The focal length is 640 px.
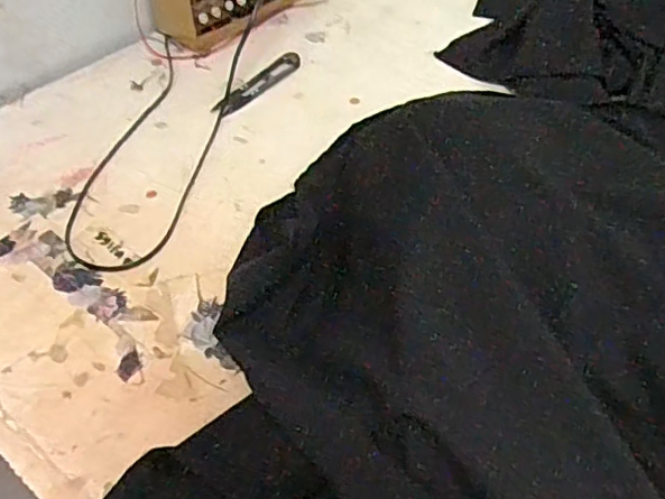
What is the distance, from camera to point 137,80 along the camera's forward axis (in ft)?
2.151

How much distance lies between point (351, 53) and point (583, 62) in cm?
23.8

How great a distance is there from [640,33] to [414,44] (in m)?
0.229

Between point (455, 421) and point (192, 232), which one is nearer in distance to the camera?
point (455, 421)

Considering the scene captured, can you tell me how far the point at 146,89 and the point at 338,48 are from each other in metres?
0.205

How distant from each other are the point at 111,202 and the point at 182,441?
0.235 m

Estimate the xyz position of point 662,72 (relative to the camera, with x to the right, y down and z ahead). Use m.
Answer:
(0.310, -0.167, 0.588)

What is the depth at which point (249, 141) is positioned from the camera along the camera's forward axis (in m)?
0.599

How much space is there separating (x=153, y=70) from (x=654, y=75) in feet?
1.619

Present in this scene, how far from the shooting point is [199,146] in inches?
23.35

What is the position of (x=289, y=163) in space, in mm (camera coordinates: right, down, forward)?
(-38, -78, 580)

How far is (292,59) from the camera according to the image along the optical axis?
2.198ft

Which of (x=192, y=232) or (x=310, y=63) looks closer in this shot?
(x=192, y=232)

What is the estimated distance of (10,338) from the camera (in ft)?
1.527

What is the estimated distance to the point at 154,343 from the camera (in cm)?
45.9

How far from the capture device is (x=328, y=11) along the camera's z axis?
74.5 cm

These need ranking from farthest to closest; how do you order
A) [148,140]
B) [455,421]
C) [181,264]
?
[148,140] → [181,264] → [455,421]

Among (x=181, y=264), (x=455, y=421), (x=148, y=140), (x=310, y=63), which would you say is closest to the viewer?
(x=455, y=421)

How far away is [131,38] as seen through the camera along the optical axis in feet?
2.326

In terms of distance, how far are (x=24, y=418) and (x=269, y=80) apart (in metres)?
0.388

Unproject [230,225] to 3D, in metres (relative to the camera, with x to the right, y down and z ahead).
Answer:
(-0.083, -0.019, 0.528)

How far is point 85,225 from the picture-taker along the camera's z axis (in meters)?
0.534
